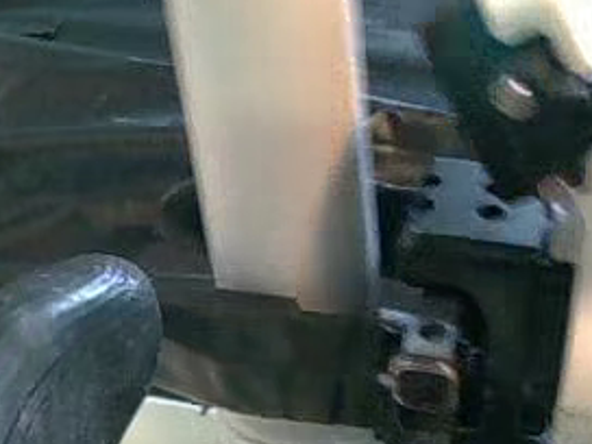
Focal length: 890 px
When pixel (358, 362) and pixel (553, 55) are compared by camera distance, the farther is pixel (358, 362).
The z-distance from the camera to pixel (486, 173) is 182 mm.
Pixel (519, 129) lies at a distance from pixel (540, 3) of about 24 mm.
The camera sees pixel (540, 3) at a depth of 159 mm.
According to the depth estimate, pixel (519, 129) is 168 mm from the camera.
